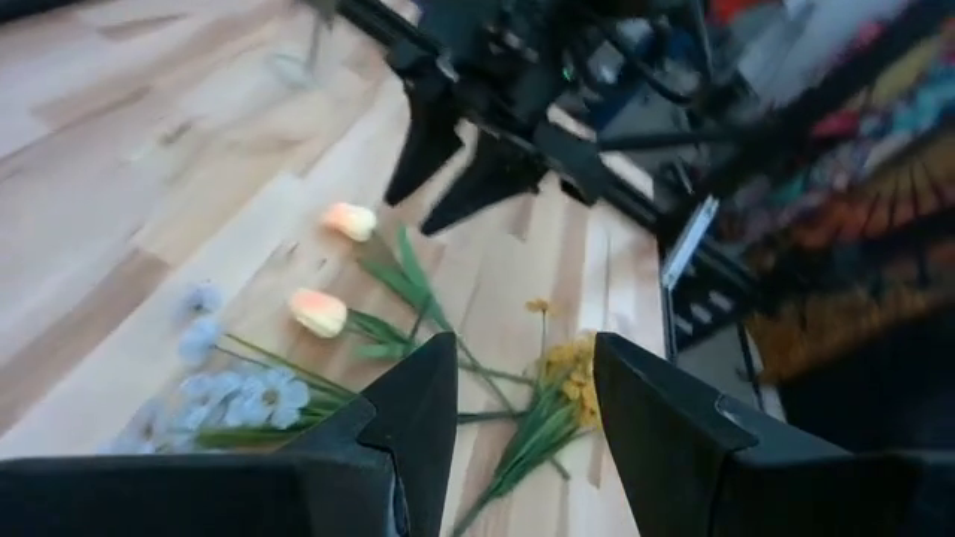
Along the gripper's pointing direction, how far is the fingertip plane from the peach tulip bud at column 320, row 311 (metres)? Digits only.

0.24

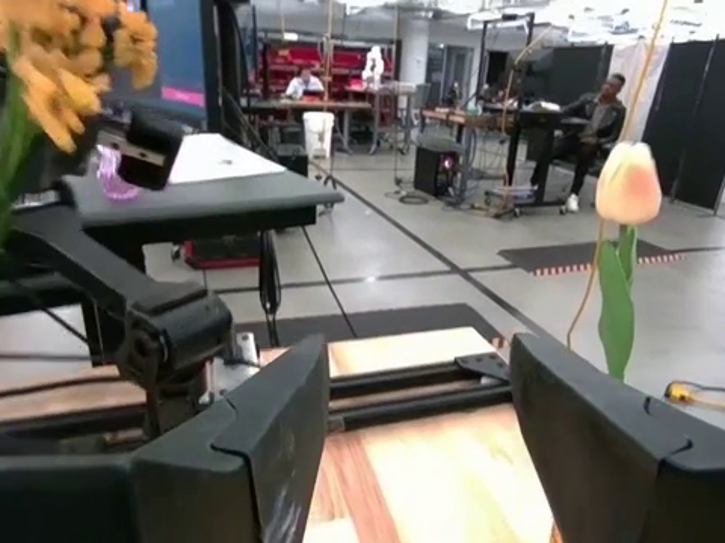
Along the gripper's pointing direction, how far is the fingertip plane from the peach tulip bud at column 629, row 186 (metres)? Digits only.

0.16

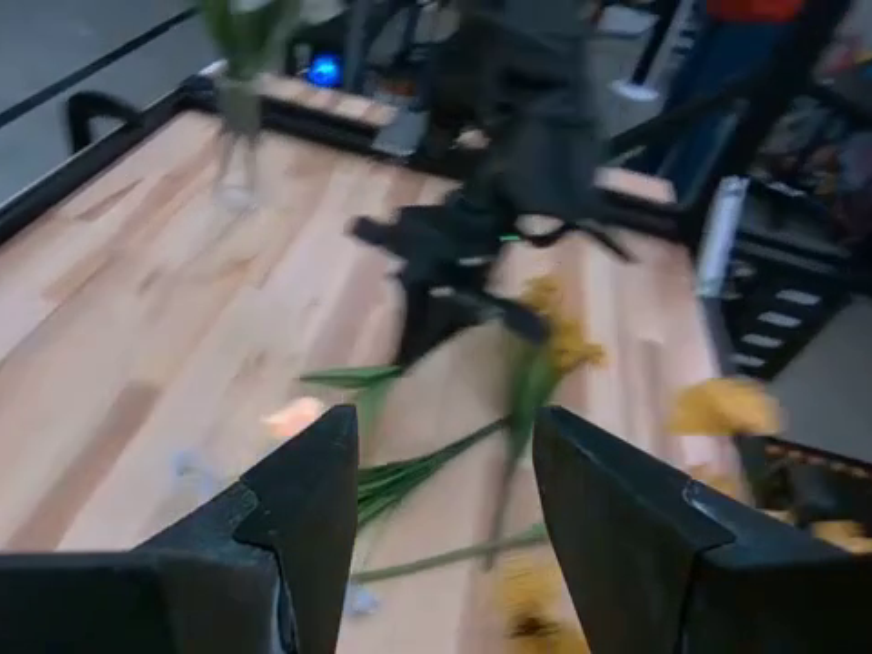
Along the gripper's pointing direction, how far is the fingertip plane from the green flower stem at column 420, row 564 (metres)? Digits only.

0.23

